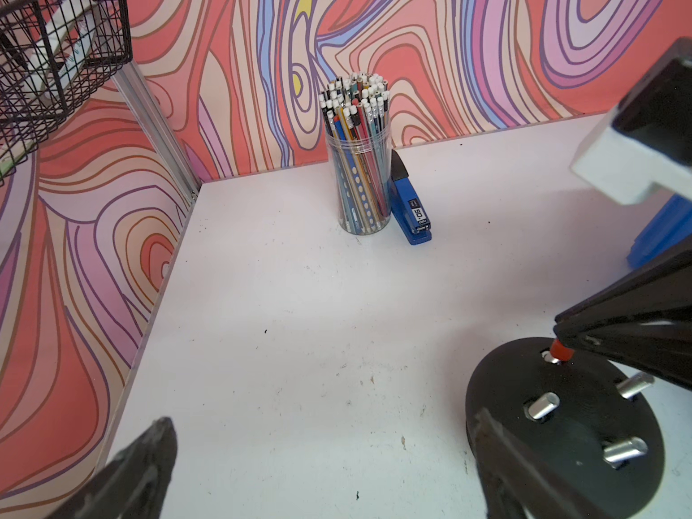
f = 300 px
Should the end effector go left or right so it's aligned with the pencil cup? right
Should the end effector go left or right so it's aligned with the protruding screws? right
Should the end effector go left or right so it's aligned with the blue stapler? right
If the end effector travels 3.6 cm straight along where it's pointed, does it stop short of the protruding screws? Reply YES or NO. YES.
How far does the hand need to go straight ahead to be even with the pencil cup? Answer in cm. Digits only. 32.3
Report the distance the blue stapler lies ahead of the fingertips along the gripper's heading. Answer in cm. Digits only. 35.8
